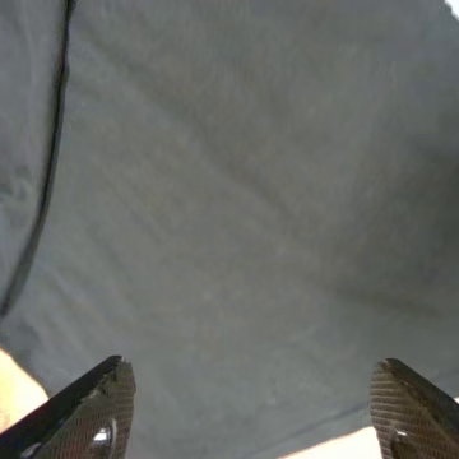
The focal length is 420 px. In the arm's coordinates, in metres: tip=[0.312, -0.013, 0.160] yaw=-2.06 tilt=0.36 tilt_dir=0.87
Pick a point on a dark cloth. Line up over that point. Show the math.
Dark cloth: at (329, 208)
Spot straight below the gripper: (352, 193)
Gap right in the image: about -0.013 m
Gap up in the image: about -0.012 m
Image right, in the arm's axes = (cos(yaw), sin(yaw)) = (cos(-2.06), sin(-2.06)) = (-0.470, -0.883)
Image up, in the arm's axes = (-sin(yaw), cos(yaw)) = (0.883, -0.470)
Move = gap right * image right + gap up * image up = -0.013 * (-0.470, -0.883) + (-0.012) * (0.883, -0.470) = (-0.004, 0.017) m
Goal = tip + move = (0.312, -0.013) + (-0.004, 0.017) = (0.308, 0.004) m
Distance to move = sqrt((-0.004)^2 + 0.017^2) = 0.017 m
Already lined up (within 0.02 m)? 0.017 < 0.02, so yes
